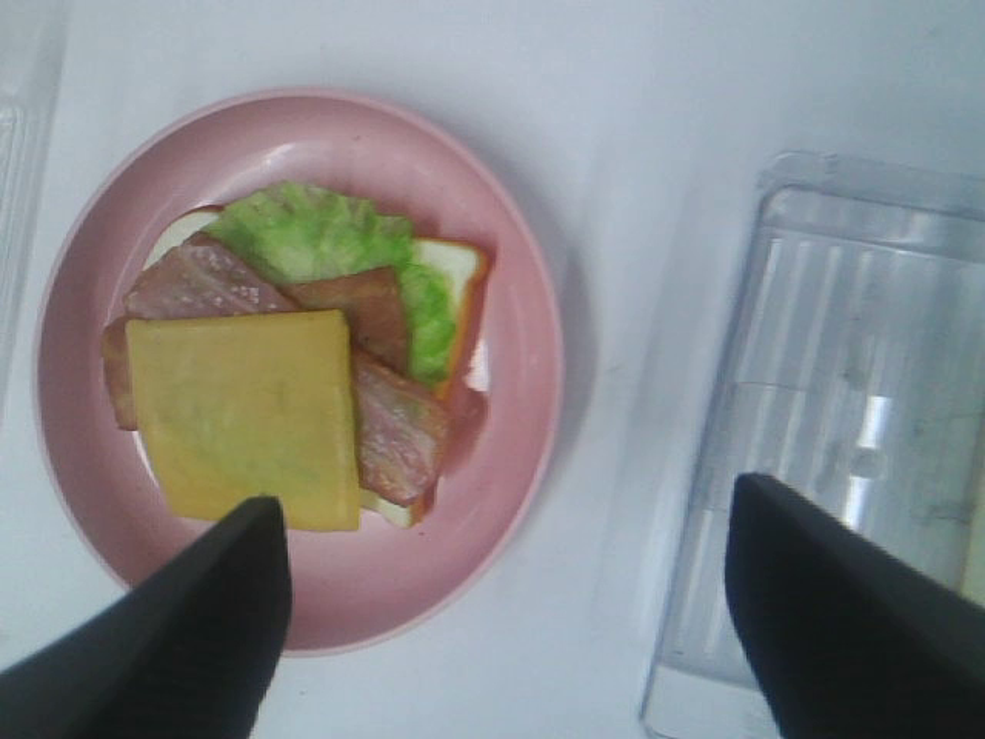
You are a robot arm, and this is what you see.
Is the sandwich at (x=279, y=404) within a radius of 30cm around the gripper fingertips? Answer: Yep
